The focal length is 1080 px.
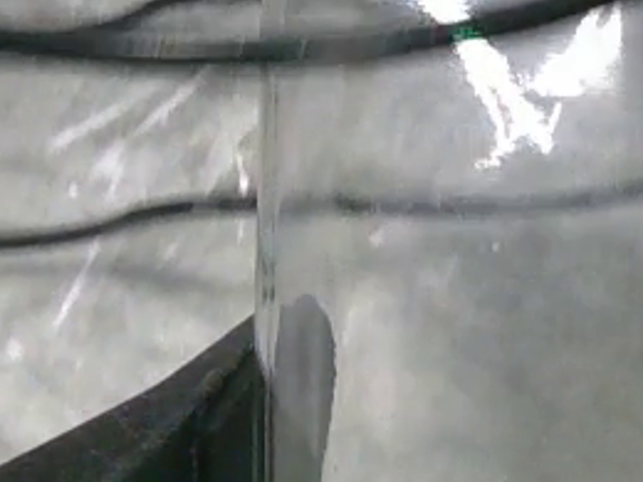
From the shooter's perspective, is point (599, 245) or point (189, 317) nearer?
point (599, 245)

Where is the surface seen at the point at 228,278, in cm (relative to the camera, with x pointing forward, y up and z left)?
(20.8, -0.7, 1.6)

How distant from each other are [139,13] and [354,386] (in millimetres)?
130

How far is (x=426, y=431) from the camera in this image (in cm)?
10.9

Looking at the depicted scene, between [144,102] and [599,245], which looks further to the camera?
[144,102]

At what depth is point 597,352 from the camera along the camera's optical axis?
4.19 inches

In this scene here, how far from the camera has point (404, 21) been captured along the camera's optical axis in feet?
0.373

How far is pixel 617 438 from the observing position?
105 millimetres

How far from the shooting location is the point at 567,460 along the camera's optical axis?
10.5cm

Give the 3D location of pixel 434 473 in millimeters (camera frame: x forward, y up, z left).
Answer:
(108, -23, -11)

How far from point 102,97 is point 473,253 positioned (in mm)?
128

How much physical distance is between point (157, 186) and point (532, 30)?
11.8 centimetres

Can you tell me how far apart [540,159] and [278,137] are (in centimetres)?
3.2

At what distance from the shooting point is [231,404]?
112 mm

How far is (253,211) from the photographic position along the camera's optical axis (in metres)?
0.208

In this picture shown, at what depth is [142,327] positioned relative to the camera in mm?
211
